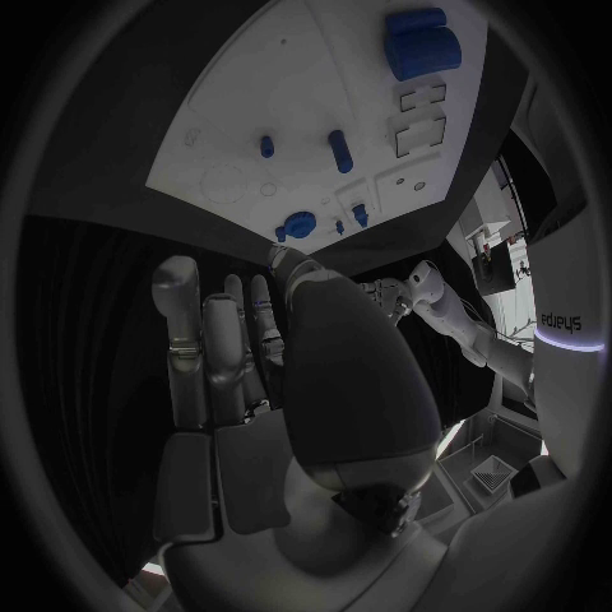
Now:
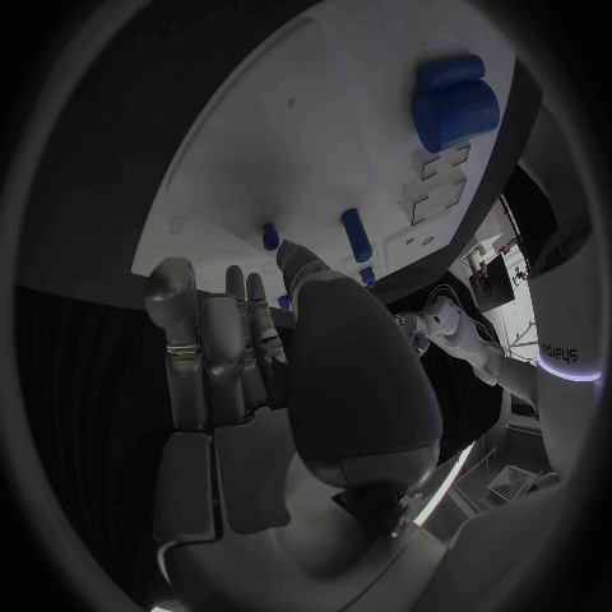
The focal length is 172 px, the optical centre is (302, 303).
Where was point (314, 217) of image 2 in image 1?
[304, 135]
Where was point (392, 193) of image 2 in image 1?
[376, 125]
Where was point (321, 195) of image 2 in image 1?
[310, 115]
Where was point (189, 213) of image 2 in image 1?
[202, 127]
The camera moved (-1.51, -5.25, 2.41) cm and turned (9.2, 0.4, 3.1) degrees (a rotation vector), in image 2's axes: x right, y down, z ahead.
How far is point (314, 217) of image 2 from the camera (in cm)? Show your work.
In image 1: (304, 135)
Lens distortion: too large to triangulate
Depth by eye ~ 13.5 cm
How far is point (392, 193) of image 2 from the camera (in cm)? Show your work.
In image 1: (376, 125)
Lens distortion: too large to triangulate
Depth by eye ~ 14.5 cm
